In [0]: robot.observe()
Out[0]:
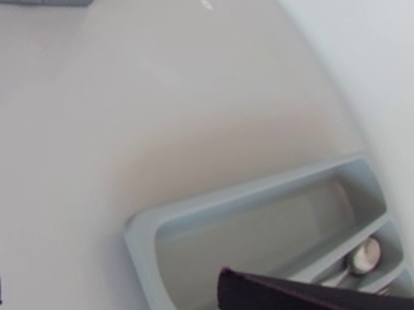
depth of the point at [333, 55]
approx. 26.3 inches

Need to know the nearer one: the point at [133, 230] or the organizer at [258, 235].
the point at [133, 230]

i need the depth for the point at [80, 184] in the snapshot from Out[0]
approx. 9.7 inches

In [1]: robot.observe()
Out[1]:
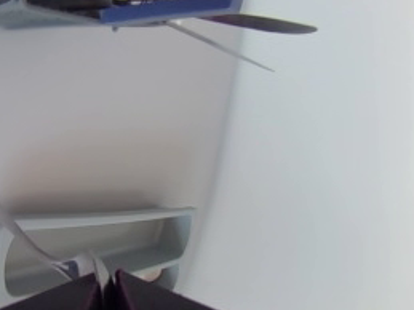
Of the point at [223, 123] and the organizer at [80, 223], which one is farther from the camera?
the point at [223, 123]

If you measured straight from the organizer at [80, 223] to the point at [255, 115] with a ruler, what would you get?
approx. 19.7 inches

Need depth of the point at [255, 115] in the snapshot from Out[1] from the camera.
approx. 30.3 inches

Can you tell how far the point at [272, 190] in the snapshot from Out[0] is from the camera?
approx. 12.1 inches

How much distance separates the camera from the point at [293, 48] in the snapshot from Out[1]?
approx. 29.3 inches

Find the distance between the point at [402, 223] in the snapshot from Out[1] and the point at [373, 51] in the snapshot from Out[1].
approx. 13.3 inches

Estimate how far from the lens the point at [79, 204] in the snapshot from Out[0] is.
approx. 9.4 inches

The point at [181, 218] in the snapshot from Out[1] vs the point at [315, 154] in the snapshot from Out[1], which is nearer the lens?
the point at [181, 218] in the snapshot from Out[1]

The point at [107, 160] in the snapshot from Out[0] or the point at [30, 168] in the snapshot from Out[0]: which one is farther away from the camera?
the point at [107, 160] in the snapshot from Out[0]

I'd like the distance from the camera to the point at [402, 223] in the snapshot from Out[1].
approx. 25.3 inches

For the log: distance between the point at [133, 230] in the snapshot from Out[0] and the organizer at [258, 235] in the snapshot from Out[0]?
approx. 5.9 inches

